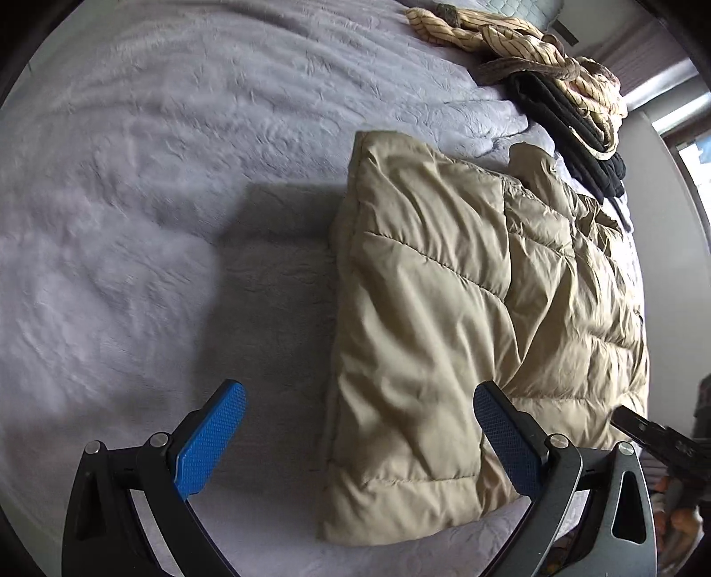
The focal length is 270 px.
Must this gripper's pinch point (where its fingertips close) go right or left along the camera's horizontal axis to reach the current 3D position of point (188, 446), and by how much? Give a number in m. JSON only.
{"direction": "left", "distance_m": 0.049}

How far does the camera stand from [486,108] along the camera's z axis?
0.312 m

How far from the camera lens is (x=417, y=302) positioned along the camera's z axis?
4.94 inches

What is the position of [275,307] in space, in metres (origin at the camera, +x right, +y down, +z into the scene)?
(-0.055, 0.003, 0.178)

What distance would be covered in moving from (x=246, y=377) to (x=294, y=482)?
3.02 inches

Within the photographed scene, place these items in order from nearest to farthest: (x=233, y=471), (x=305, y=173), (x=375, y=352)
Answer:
1. (x=375, y=352)
2. (x=233, y=471)
3. (x=305, y=173)

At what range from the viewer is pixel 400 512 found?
10.2 cm

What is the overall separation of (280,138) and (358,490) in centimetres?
26.2

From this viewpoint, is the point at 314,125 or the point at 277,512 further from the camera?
the point at 314,125

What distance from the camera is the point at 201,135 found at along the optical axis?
0.600 ft

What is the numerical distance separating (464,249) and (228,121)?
234 millimetres

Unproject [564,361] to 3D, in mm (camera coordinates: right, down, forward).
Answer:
(153, 43, 159)

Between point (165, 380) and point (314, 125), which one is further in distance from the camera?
point (314, 125)

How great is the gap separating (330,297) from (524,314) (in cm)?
13.5

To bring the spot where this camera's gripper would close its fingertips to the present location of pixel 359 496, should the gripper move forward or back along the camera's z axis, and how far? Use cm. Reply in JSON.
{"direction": "back", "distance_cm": 3.3}

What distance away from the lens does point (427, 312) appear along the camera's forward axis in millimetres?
128

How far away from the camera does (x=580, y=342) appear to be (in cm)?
16.3

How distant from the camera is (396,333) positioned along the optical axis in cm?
12.0

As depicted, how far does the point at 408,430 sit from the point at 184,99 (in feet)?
1.128

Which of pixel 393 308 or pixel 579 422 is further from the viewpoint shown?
pixel 579 422

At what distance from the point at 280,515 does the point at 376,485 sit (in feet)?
0.317

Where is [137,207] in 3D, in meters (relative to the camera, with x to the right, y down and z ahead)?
(-0.176, -0.077, 0.156)

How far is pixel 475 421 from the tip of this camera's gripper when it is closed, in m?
0.072

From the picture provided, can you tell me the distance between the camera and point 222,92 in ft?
0.646

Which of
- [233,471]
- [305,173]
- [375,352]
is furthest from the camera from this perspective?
[305,173]

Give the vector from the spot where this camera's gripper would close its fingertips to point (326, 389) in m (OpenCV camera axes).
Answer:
(-0.021, 0.022, 0.043)

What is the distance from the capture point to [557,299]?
165 mm
